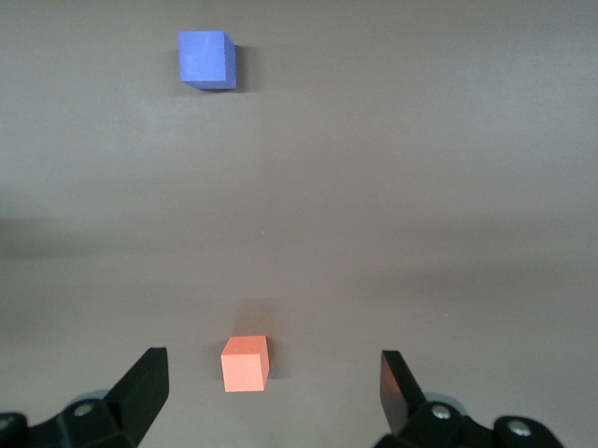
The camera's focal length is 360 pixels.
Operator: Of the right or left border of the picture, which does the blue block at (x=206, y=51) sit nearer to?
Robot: left
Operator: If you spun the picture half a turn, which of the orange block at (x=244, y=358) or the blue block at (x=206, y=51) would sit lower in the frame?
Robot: the blue block
